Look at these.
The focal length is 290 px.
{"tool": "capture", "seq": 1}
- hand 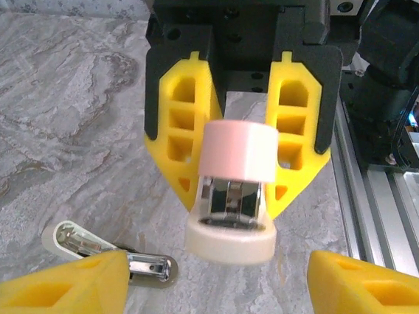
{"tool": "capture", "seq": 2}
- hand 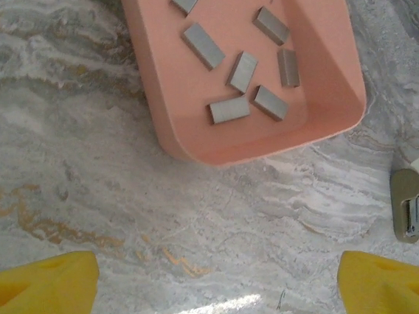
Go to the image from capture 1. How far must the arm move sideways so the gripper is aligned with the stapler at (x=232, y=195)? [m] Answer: Right: 0.004 metres
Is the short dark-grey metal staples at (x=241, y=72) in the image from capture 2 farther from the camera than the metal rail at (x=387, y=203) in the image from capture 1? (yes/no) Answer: No
